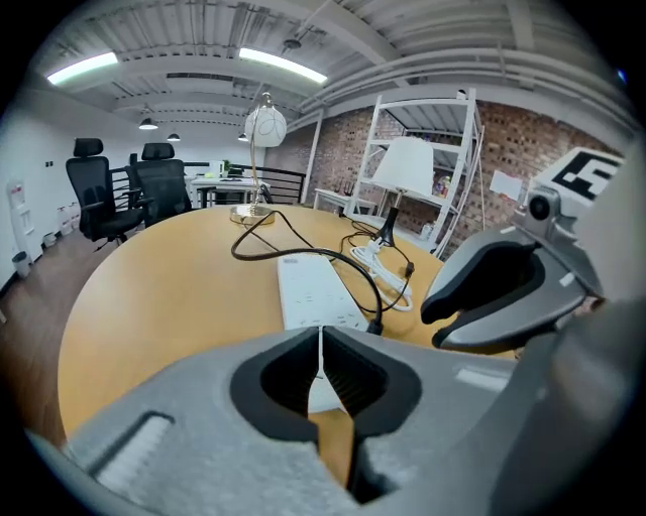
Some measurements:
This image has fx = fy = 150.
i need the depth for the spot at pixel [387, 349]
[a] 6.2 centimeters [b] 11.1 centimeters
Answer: [a] 6.2 centimeters
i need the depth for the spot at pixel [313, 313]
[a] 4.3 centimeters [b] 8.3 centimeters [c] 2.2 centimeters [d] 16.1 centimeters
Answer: [d] 16.1 centimeters
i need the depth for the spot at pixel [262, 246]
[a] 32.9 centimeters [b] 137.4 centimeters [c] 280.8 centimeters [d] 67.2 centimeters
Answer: [a] 32.9 centimeters
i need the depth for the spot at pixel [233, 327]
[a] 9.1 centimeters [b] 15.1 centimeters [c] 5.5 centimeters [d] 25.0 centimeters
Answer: [b] 15.1 centimeters
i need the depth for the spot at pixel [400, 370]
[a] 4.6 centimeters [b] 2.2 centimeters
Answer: [a] 4.6 centimeters
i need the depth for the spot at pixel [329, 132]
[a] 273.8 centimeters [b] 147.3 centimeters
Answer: [a] 273.8 centimeters
